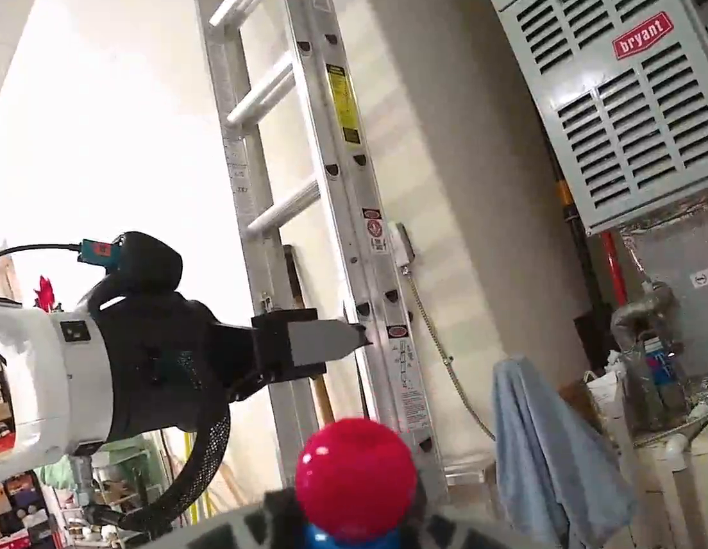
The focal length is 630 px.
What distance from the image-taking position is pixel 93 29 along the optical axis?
8.491 ft

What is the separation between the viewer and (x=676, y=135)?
1.120 m

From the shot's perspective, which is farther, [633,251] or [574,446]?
[633,251]

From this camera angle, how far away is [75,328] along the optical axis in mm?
304

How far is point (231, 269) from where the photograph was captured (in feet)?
7.135

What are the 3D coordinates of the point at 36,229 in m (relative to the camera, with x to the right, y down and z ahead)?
(-1.841, -0.280, 3.532)

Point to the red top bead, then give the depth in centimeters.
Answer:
(354, 475), 10.0 centimeters

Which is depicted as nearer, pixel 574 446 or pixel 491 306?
pixel 574 446

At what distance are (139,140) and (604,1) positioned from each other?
1.855 metres

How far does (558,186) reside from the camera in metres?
1.779

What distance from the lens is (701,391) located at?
1.319m

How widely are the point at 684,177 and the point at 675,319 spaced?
1.192 feet

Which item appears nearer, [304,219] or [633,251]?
[633,251]

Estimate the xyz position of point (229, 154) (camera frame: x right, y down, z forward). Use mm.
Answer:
(-315, -312, 1599)

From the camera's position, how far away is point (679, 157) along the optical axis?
3.683 ft

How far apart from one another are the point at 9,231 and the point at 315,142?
3.417 m

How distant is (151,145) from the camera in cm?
240.7

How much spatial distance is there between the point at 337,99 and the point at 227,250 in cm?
93.3
